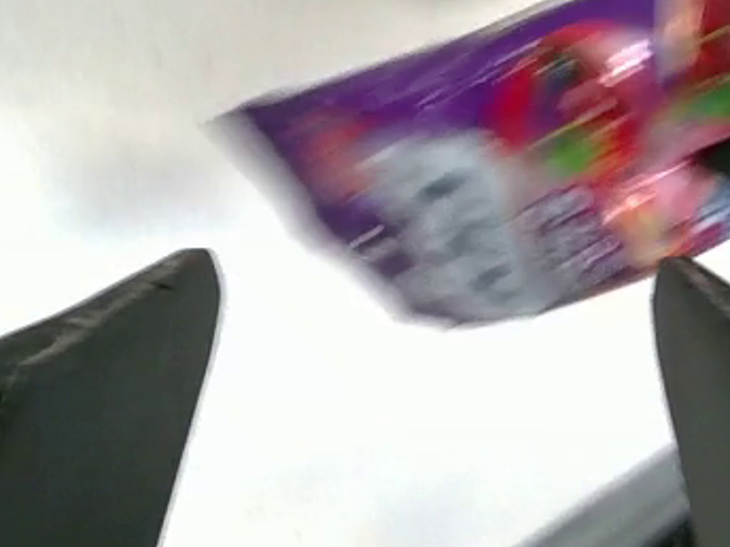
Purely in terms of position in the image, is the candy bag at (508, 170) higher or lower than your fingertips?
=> higher
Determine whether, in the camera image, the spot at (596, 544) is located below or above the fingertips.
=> below
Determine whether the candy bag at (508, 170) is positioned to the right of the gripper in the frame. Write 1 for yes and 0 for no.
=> 1
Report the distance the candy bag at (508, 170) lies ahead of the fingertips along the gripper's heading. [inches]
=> 2.3 in
